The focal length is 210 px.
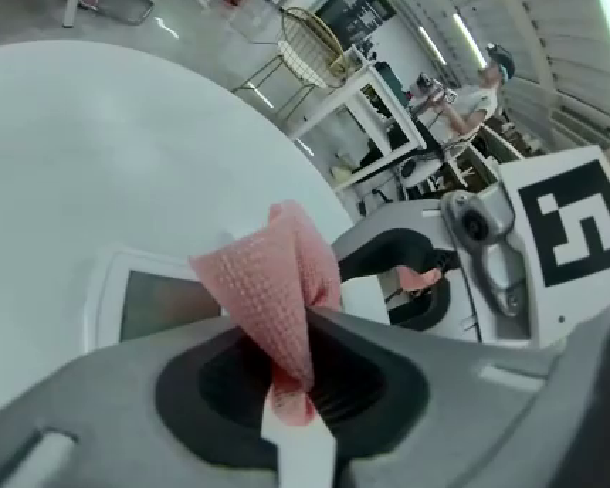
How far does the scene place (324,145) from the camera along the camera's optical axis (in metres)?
1.872

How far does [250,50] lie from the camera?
1563 mm

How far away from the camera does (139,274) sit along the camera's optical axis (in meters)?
0.096

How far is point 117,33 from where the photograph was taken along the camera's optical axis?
58.6cm

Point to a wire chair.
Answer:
(308, 54)

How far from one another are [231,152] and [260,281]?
141 millimetres

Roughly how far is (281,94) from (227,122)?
75.11 inches

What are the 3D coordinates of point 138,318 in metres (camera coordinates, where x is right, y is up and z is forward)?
(-0.083, -0.041, 0.091)

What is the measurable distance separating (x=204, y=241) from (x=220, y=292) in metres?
0.072

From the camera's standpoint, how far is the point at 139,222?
10.1cm

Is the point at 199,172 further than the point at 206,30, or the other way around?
the point at 206,30

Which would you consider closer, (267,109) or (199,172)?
(199,172)

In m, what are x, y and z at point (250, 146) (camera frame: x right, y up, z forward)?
(-0.052, 0.092, 0.186)

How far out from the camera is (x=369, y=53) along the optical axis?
138.22 inches

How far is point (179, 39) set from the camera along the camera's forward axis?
95.5cm

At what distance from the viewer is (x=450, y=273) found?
0.396 ft

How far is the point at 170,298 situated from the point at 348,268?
4.55 inches

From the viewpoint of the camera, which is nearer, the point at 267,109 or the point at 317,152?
the point at 267,109
